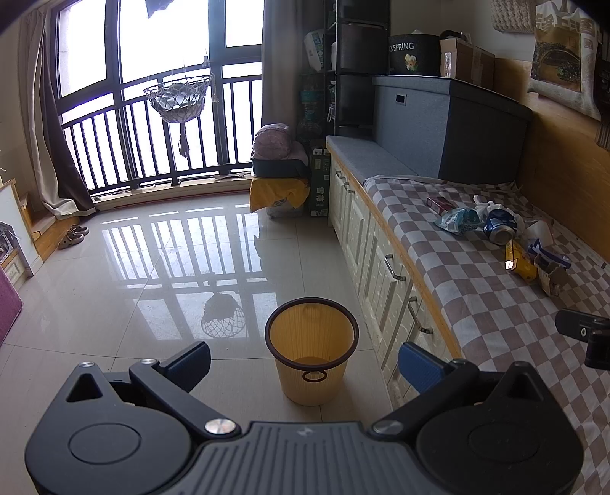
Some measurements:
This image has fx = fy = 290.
### What's the distance between point [275, 71] and point [231, 302] in centimetres? Number only.
154.5

### Tell me: point [106, 329] or point [318, 170], which is nearer the camera?
point [106, 329]

### For point [219, 151] and point [302, 403], which is farther from the camera?
point [219, 151]

### I need the actual distance from point [318, 170] to point [219, 151], not the on-screen one. Report lengths in centimetres. Number only.
95.0

